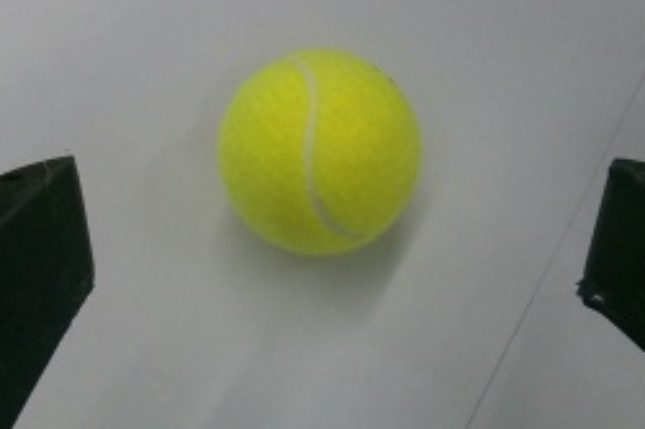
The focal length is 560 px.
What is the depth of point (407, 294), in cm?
20.4
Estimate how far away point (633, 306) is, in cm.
8.6
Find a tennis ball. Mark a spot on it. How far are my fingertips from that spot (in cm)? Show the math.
Where the fingertips would meet: pixel (327, 207), depth ≈ 10.8 cm
Tennis ball: pixel (319, 152), depth ≈ 15.5 cm
Ahead = object depth - fingertip depth = 15.5 - 10.8 = 4.7 cm
Right of the fingertips ≈ 0.0 cm
Down from the fingertips ≈ -1.7 cm
Total distance = √(ahead² + right² + down²) = √(4.7² + 0.0² + (-1.7)²) = 5.0 cm
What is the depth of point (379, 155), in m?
0.16
